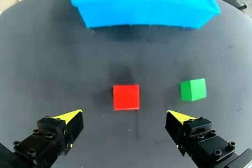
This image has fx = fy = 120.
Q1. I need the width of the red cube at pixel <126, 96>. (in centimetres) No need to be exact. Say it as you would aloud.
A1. three centimetres

